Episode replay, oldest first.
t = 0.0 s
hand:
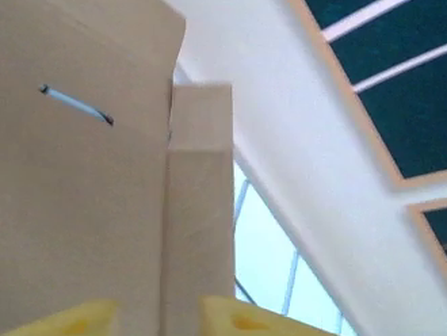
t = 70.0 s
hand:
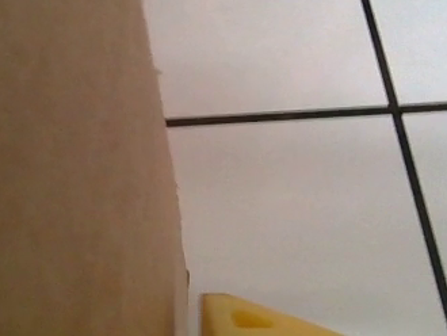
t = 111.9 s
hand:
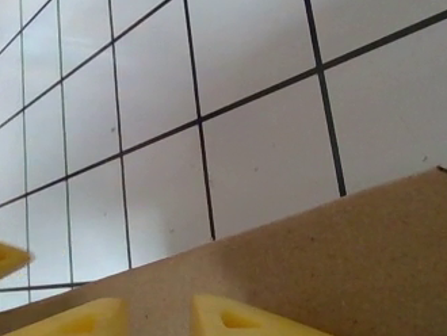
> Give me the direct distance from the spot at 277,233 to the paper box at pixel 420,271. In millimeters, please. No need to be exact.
around 26 millimetres
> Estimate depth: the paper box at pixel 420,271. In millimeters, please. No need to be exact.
around 80 millimetres
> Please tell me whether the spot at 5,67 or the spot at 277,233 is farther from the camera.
the spot at 5,67
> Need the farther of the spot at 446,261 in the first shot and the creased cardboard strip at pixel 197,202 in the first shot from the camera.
the spot at 446,261 in the first shot
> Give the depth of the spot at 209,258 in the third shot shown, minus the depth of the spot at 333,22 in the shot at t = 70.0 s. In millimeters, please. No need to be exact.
-114 millimetres
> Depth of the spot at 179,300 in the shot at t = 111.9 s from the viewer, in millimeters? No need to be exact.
around 115 millimetres
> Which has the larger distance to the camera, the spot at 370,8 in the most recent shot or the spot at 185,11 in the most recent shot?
the spot at 185,11 in the most recent shot
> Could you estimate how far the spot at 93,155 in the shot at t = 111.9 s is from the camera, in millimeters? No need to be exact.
around 466 millimetres
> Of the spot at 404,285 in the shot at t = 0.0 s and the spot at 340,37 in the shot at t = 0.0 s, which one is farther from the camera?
the spot at 404,285 in the shot at t = 0.0 s
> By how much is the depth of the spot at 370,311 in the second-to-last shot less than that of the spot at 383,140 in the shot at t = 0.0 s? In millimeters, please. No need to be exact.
308 millimetres
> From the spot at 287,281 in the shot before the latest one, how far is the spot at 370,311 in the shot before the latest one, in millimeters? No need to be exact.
around 28 millimetres
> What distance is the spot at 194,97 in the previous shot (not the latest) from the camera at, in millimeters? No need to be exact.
around 206 millimetres
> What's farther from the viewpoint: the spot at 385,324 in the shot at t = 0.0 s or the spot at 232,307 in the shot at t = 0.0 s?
the spot at 385,324 in the shot at t = 0.0 s
